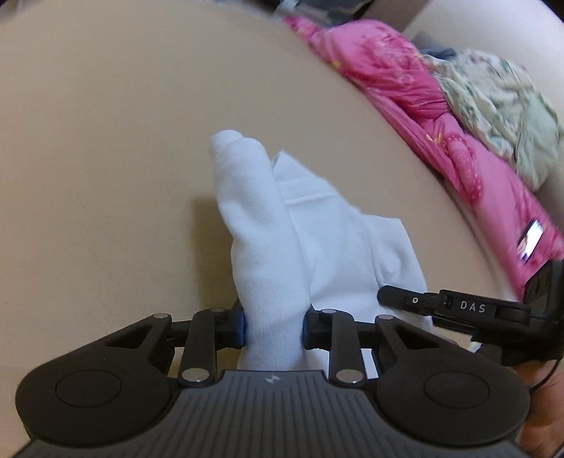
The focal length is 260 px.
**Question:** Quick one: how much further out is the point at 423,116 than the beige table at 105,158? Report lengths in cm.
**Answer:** 66.9 cm

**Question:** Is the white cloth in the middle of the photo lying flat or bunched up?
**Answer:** The white cloth is bunched up.

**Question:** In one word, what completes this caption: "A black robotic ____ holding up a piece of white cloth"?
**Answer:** Gripper

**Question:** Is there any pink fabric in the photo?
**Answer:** Yes, there is pink fabric at the upper right.

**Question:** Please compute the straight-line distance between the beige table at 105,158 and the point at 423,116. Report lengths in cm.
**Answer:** 108.2 cm

